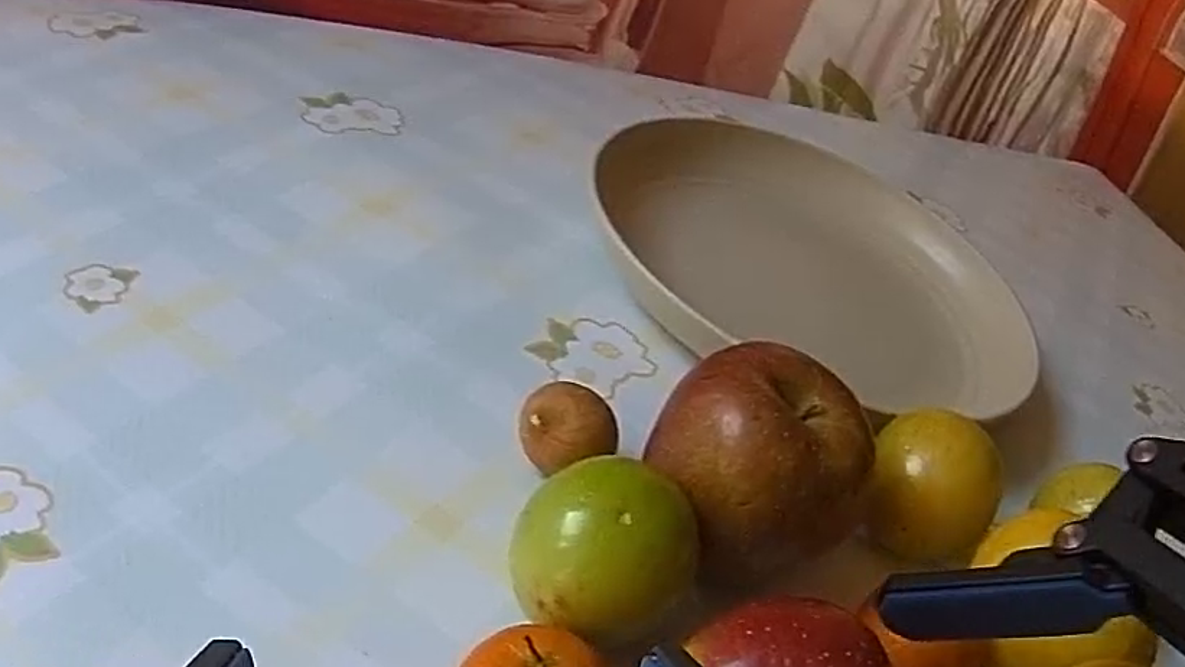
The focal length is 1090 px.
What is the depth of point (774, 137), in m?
0.47
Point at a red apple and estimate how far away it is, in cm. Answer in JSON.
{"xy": [787, 648], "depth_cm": 20.0}
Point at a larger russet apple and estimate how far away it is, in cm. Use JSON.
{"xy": [762, 433], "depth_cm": 25.8}
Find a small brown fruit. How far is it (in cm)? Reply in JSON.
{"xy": [562, 420], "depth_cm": 29.7}
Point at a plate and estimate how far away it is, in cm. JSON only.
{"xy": [738, 231], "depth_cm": 43.8}
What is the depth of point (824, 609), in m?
0.21
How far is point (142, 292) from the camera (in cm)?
32.7
